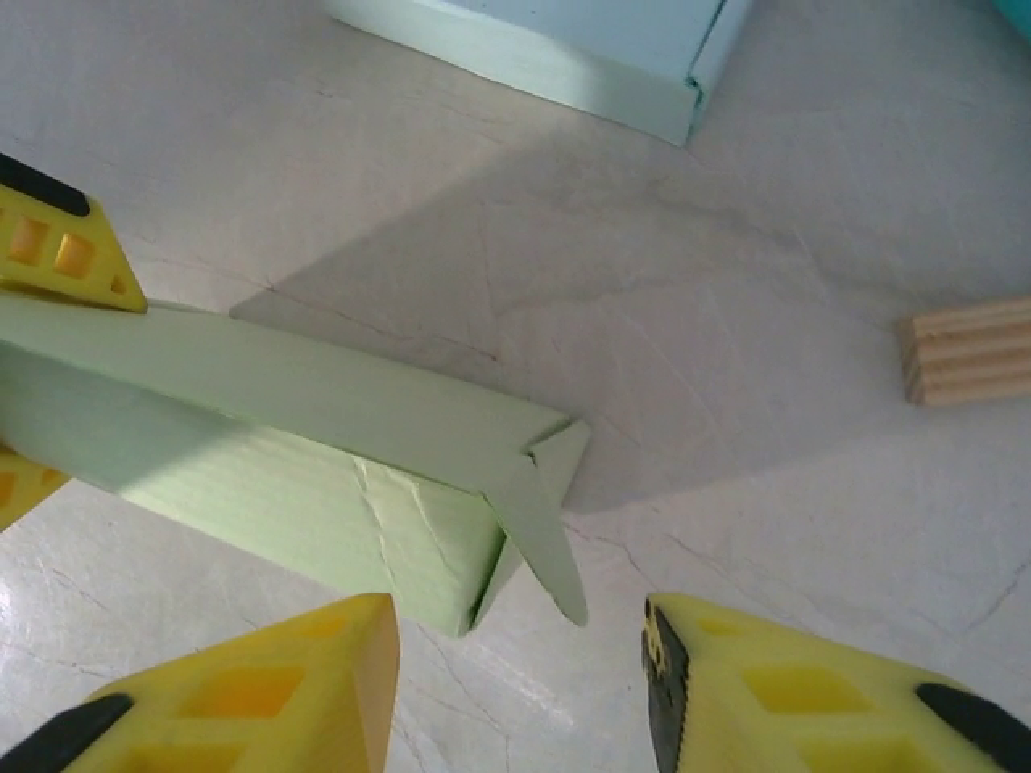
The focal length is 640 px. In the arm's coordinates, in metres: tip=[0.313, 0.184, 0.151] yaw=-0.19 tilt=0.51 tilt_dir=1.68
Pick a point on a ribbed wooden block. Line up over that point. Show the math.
Ribbed wooden block: at (964, 355)
Spot straight below the gripper: (580, 494)
Error right in the image ≈ 0.120 m
Error up in the image ≈ 0.045 m
Image right, in the arm's axes = (cos(yaw), sin(yaw)) = (cos(-0.19), sin(-0.19)) = (0.982, -0.189)
Image up, in the arm's axes = (-sin(yaw), cos(yaw)) = (0.189, 0.982)
Move = error right · image right + error up · image up = 0.120 · (0.982, -0.189) + 0.045 · (0.189, 0.982) = (0.126, 0.022) m
Goal = tip + move = (0.313, 0.184) + (0.126, 0.022) = (0.439, 0.206) m
Distance to move = √(0.126² + 0.022²) = 0.128 m
Lined up already (within 0.02 m)? 0.128 ≥ 0.02, so no
